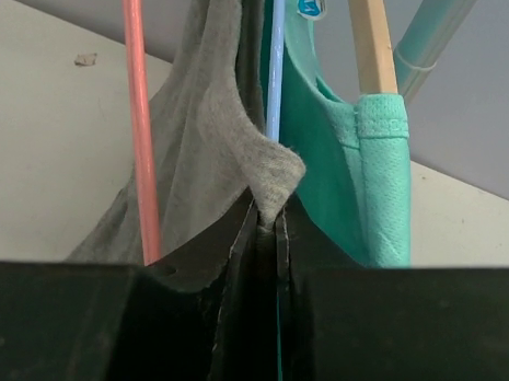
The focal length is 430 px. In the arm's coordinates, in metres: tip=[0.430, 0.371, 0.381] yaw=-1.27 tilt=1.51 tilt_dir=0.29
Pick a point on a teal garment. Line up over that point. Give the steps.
Teal garment: at (351, 147)
Where the gripper would land: (270, 193)
Offset right in the picture: about 0.023 m
Offset up in the picture: about 0.009 m
Picture right, in the arm's axes = (cos(yaw), sin(yaw)) = (cos(-1.27), sin(-1.27)) = (0.296, -0.955)
Picture up, in the arm's axes = (-sin(yaw), cos(yaw)) = (0.955, 0.296)
Move = offset right * picture right + offset up * picture up = 0.023 * (0.296, -0.955) + 0.009 * (0.955, 0.296) = (0.015, -0.019) m
New position = tip + move = (0.430, 0.371) + (0.015, -0.019) = (0.445, 0.352) m
Distance to move = sqrt(0.015^2 + (-0.019)^2) = 0.024 m
Lined up already (within 0.02 m)? 0.024 >= 0.02, so no
